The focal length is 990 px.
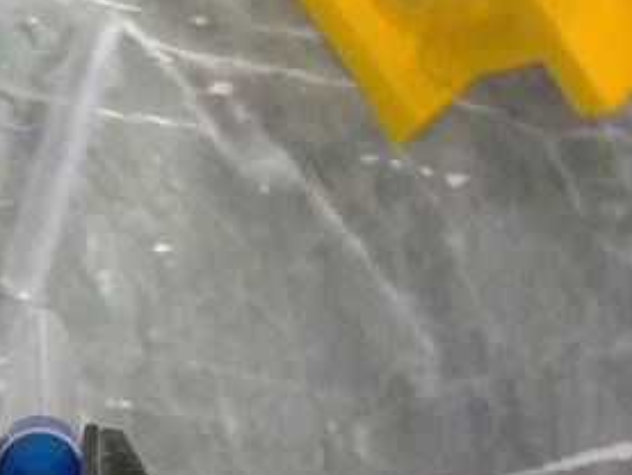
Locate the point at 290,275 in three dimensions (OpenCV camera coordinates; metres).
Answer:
(-0.009, 0.012, 0.306)

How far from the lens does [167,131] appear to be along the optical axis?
11.26 inches

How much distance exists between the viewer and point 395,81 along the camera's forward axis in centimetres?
30.0

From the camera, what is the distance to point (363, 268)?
317mm

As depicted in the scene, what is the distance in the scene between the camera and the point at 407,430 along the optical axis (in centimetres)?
32.8

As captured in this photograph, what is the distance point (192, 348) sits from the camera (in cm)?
29.3

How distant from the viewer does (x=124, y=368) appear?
0.284 meters

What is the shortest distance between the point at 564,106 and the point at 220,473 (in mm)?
160

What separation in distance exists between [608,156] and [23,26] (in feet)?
0.638

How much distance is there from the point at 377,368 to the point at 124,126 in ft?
0.363

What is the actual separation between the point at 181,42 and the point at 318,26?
0.137 feet

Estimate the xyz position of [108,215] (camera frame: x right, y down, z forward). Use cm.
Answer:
(-5.9, -0.6, 28.0)

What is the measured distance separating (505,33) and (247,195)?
8.1cm

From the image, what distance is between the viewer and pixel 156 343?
28.8 centimetres

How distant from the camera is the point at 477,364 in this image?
0.337m

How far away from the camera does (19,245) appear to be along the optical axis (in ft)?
0.881

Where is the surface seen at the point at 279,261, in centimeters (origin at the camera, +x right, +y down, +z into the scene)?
(-1.2, 0.7, 30.4)
